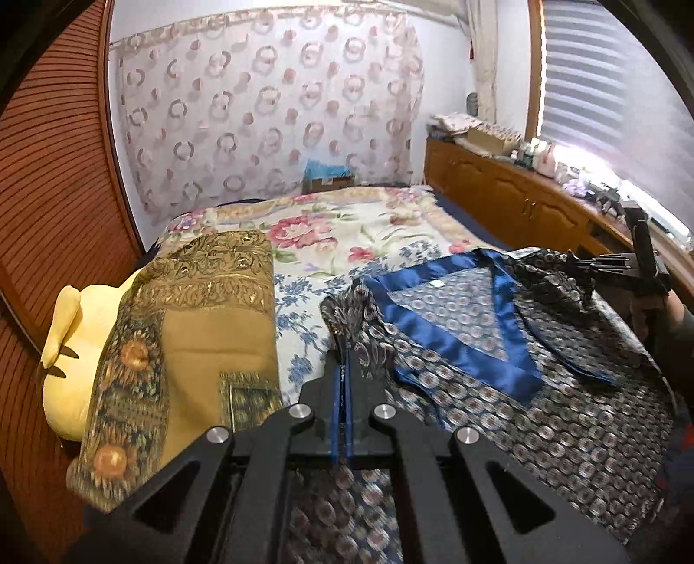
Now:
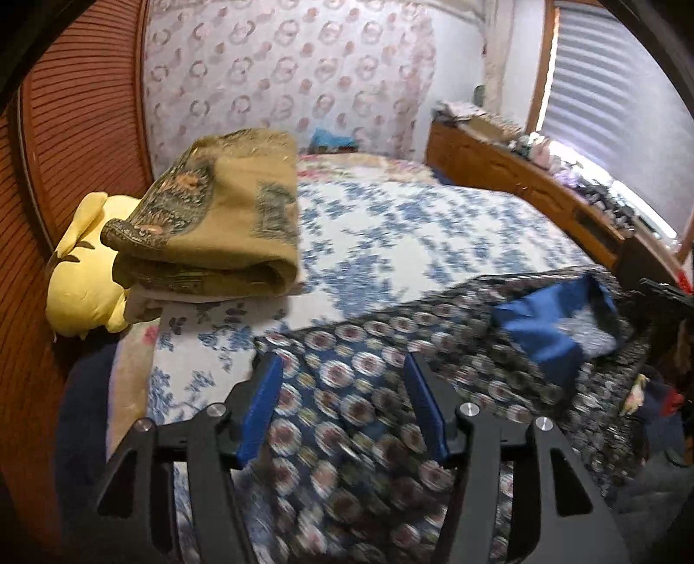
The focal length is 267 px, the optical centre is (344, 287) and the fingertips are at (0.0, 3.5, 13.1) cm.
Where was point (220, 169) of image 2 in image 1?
[167, 346]
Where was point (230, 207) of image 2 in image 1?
[193, 422]
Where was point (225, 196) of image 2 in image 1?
[183, 402]
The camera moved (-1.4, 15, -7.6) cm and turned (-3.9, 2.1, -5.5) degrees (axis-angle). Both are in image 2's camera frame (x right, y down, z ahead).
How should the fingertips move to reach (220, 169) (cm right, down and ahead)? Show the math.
Same point in image 1: (167, 346)
Lens distortion: too large to triangulate
Depth by eye ≈ 25.0 cm
Right of the camera ≈ -13.7 cm
Down from the camera ≈ -13.0 cm
Offset = (right, down, depth) - fingertips = (-13.7, -13.0, 25.0) - (0.0, 3.5, 13.1) = (-13.7, -16.5, 11.9) cm
Between the fingers? no
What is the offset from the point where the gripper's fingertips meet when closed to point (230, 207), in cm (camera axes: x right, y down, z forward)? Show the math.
Same point in image 1: (193, 422)
Lens distortion: too large to triangulate
Depth by eye ≈ 22.4 cm
Right of the camera ≈ -10.6 cm
Down from the camera ≈ -7.5 cm
Offset = (right, down, depth) - fingertips = (-10.6, -7.5, 22.4) - (0.0, 3.5, 13.1) = (-10.6, -11.0, 9.3) cm
Between the fingers? no
